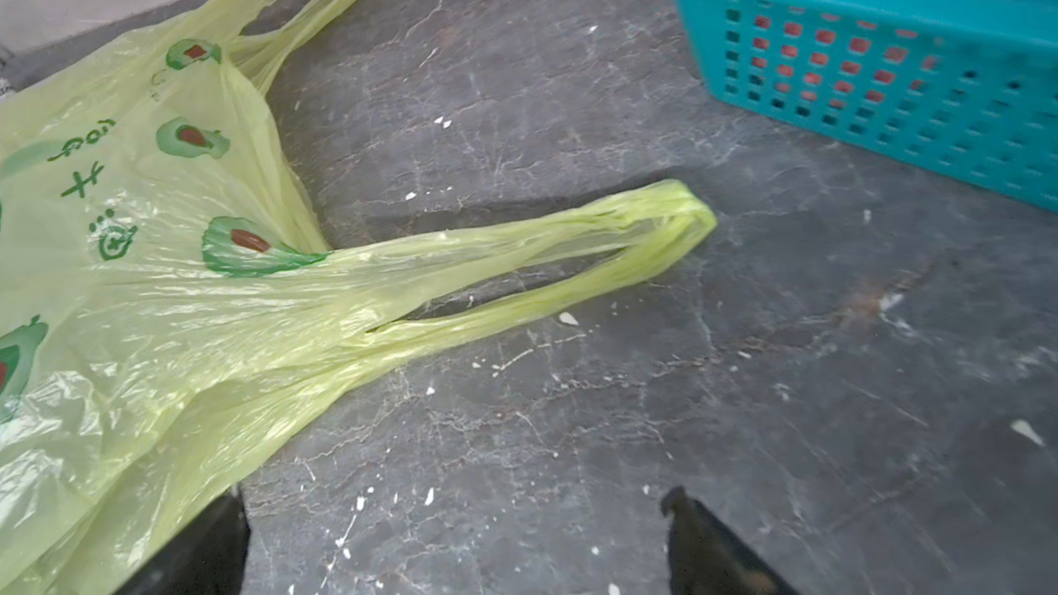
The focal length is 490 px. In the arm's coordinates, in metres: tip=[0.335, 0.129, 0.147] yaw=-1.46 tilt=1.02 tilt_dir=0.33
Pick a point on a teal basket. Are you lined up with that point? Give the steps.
Teal basket: pixel (1014, 78)
Where the gripper would land, going straight down: (573, 529)
Offset right in the picture ≈ 0.151 m
Offset up in the picture ≈ 0.105 m
Picture right, in the arm's axes = (cos(yaw), sin(yaw)) = (cos(-1.46), sin(-1.46)) = (0.111, -0.994)
Picture up, in the arm's axes = (-sin(yaw), cos(yaw)) = (0.994, 0.111)
Move = offset right × picture right + offset up × picture up = 0.151 × (0.111, -0.994) + 0.105 × (0.994, 0.111) = (0.121, -0.138) m
Goal = tip + move = (0.335, 0.129) + (0.121, -0.138) = (0.456, -0.009) m
Distance to move = √(0.121² + (-0.138)²) = 0.184 m
Lined up (within 0.02 m)? 0.184 ≥ 0.02, so no
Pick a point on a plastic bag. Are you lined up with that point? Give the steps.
Plastic bag: pixel (102, 314)
Where the gripper would land, going straight down: (573, 529)
Offset right in the picture ≈ -0.167 m
Offset up in the picture ≈ 0.070 m
Picture right, in the arm's axes = (cos(yaw), sin(yaw)) = (cos(-1.46), sin(-1.46)) = (0.111, -0.994)
Picture up, in the arm's axes = (-sin(yaw), cos(yaw)) = (0.994, 0.111)
Move = offset right × picture right + offset up × picture up = -0.167 × (0.111, -0.994) + 0.070 × (0.994, 0.111) = (0.051, 0.174) m
Goal = tip + move = (0.335, 0.129) + (0.051, 0.174) = (0.386, 0.303) m
Distance to move = √(0.051² + 0.174²) = 0.181 m
Lined up (within 0.02 m)? 0.181 ≥ 0.02, so no
